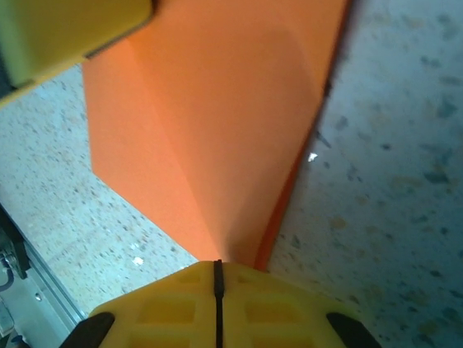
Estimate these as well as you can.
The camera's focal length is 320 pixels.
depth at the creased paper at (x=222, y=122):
83 mm
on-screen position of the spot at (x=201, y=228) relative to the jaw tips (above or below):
above
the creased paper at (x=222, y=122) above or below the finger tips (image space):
above
